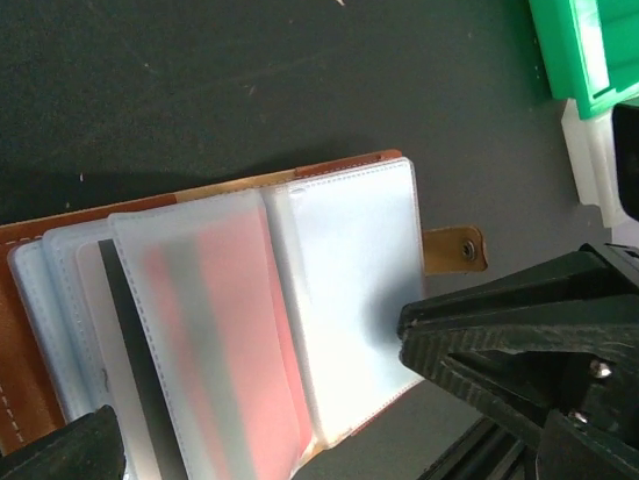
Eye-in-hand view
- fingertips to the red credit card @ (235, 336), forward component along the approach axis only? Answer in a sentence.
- It's 0.035m.
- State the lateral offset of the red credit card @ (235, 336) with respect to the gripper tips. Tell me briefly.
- Best guess: 0.027m to the left.
